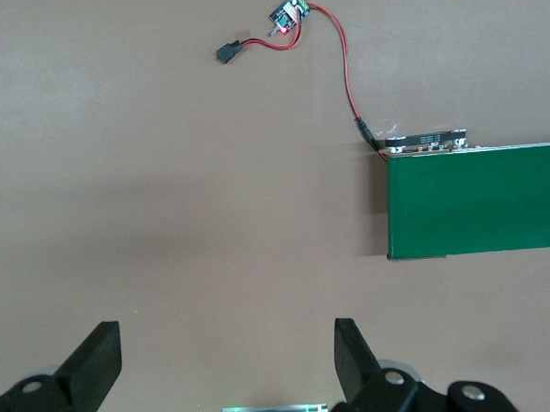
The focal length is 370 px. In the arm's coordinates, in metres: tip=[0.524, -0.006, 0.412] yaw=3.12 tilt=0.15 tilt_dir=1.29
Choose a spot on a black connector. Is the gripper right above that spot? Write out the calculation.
Black connector: at (229, 50)
Where the gripper would land: (256, 168)
Gap right in the image ≈ -0.036 m
Gap up in the image ≈ 0.176 m
Image right, in the arm's axes = (cos(yaw), sin(yaw)) = (cos(3.12), sin(3.12)) = (-1.000, 0.022)
Image up, in the arm's axes = (-sin(yaw), cos(yaw)) = (-0.022, -1.000)
Move = gap right * image right + gap up * image up = -0.036 * (-1.000, 0.022) + 0.176 * (-0.022, -1.000) = (0.032, -0.177) m
Target = tip + move = (0.524, -0.006) + (0.032, -0.177) = (0.556, -0.183) m
Length of the move = sqrt(0.032^2 + (-0.177)^2) = 0.180 m
Lined up (within 0.02 m)? 0.180 >= 0.02, so no
